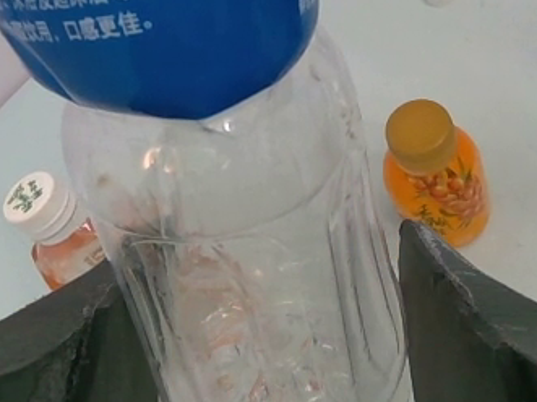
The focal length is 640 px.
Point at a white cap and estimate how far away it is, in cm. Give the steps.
Position in the image: (41, 208)
Opposite edges: (17, 183), (69, 235)
Size in the image = sqrt((69 - 17)**2 + (235 - 183)**2) = 74 px
Physical size ~ 3.5 cm
Depth = focal length * physical size / size in the image = 640 * 3.5 / 74 = 30.3 cm
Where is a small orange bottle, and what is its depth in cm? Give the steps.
Position in the image: (433, 167)
Opposite edges: (387, 184), (480, 163)
Size in the image = sqrt((480 - 387)**2 + (184 - 163)**2) = 95 px
Physical size ~ 5.9 cm
Depth = focal length * physical size / size in the image = 640 * 5.9 / 95 = 39.7 cm
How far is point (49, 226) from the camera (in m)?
0.301
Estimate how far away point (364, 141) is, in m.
0.515
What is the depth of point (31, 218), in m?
0.294
